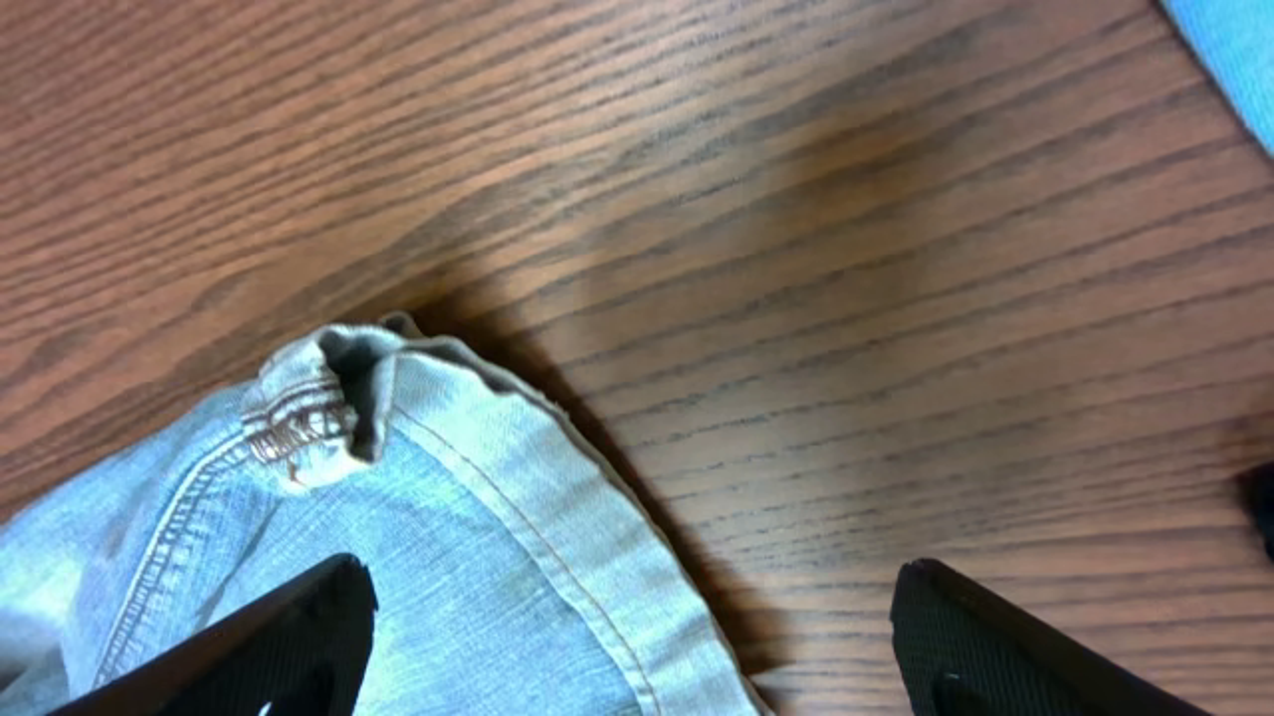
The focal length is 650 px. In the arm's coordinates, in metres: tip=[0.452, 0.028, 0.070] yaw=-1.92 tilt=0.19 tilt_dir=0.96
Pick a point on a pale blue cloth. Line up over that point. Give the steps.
Pale blue cloth: at (1241, 70)
Where the gripper would land: (687, 383)
Error right in the picture ≈ 0.099 m
Error up in the picture ≈ 0.072 m
Picture right, in the arm's axes = (cos(yaw), sin(yaw)) = (cos(-1.92), sin(-1.92)) = (-0.342, -0.940)
Picture up, in the arm's axes = (-sin(yaw), cos(yaw)) = (0.940, -0.342)
Move = error right × picture right + error up × picture up = 0.099 × (-0.342, -0.940) + 0.072 × (0.940, -0.342) = (0.034, -0.118) m
Goal = tip + move = (0.452, 0.028) + (0.034, -0.118) = (0.486, -0.090) m
Distance to move = √(0.034² + (-0.118)²) = 0.123 m
Lined up already (within 0.02 m)? 0.123 ≥ 0.02, so no
